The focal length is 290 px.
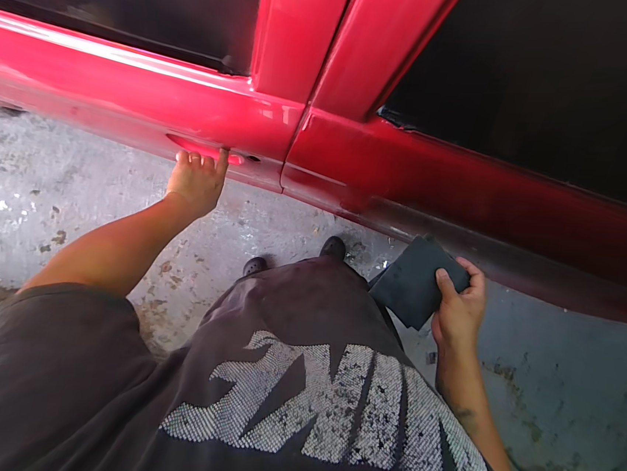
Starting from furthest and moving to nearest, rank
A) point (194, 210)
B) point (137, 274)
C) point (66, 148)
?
point (66, 148) > point (194, 210) > point (137, 274)

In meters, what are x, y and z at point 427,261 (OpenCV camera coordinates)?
(0.205, 0.047, 0.519)

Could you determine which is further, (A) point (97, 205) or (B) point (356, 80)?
(A) point (97, 205)

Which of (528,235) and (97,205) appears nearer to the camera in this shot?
(528,235)

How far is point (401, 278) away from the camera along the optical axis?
528 mm

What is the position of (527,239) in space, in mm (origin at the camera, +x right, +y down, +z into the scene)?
(743, 13, 998)

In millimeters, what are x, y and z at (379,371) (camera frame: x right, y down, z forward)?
(67, 139, 293)

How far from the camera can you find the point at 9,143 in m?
1.347

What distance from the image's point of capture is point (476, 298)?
18.73 inches

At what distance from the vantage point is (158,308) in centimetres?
138.1

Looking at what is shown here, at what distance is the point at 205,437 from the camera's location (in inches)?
7.31

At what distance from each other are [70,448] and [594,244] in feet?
3.364

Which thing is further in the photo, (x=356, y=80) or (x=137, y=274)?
(x=137, y=274)

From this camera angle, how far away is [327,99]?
384 millimetres

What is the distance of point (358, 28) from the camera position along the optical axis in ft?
0.958

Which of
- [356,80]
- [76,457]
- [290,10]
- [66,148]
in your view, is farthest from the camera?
[66,148]

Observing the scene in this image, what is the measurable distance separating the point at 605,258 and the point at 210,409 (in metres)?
0.942

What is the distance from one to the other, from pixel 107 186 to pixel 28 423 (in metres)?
1.489

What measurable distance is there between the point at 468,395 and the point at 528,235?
789 millimetres

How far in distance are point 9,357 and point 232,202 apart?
1.255 metres

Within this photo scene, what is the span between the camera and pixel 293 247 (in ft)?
4.640

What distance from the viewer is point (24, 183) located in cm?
132.8

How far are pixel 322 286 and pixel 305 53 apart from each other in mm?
314
